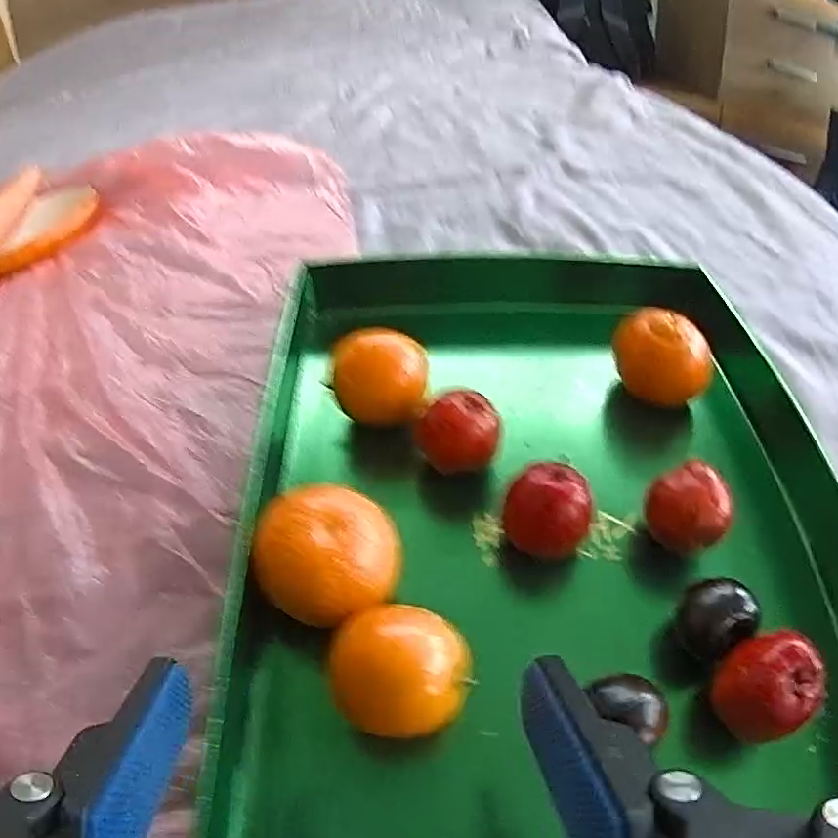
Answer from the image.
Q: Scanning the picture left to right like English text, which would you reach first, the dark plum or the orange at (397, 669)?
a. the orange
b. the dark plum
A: a
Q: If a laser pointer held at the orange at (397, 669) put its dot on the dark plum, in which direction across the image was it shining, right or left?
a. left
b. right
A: b
